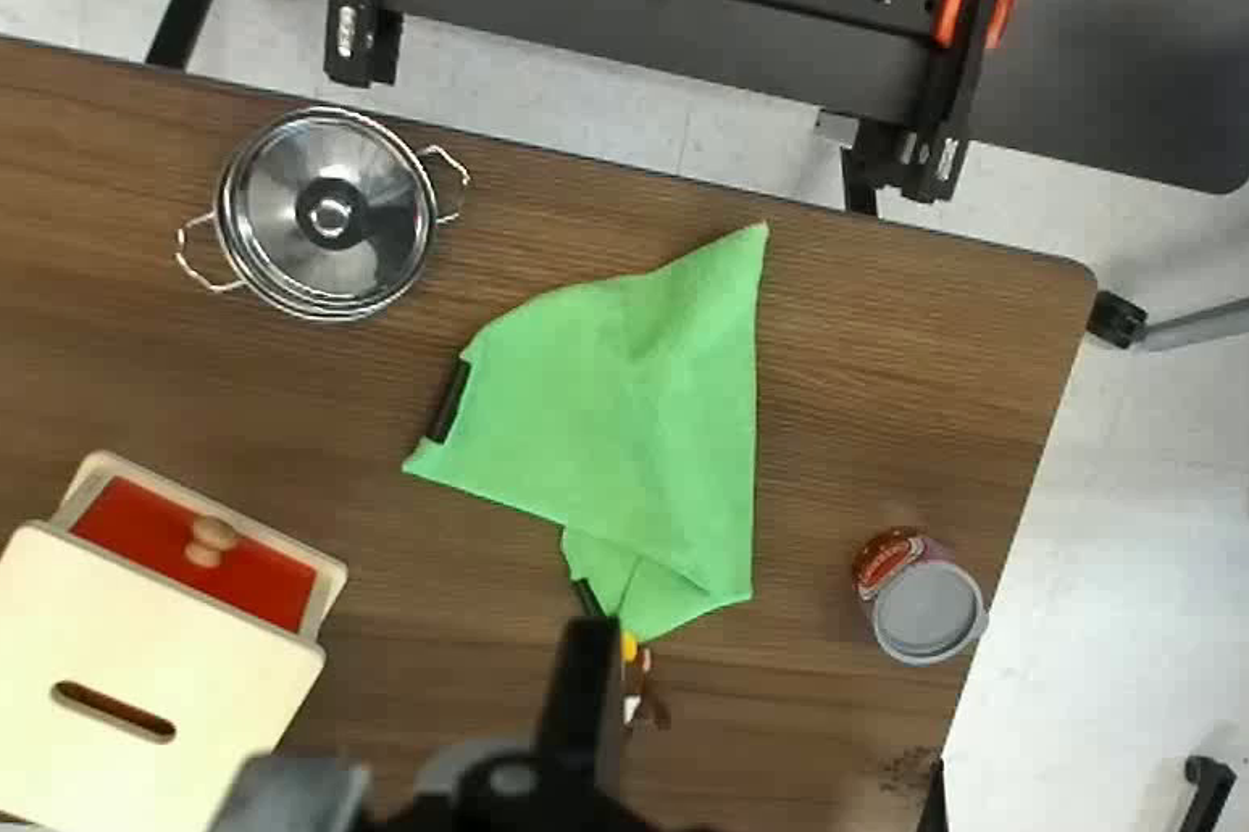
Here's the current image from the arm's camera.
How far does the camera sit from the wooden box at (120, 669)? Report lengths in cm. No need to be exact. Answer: 56 cm
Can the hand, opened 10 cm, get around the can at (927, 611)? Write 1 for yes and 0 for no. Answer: 1
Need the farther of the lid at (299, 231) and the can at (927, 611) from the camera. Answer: the can
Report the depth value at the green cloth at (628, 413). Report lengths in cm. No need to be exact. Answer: 62 cm
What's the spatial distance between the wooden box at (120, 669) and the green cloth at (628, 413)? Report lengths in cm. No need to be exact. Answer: 27 cm
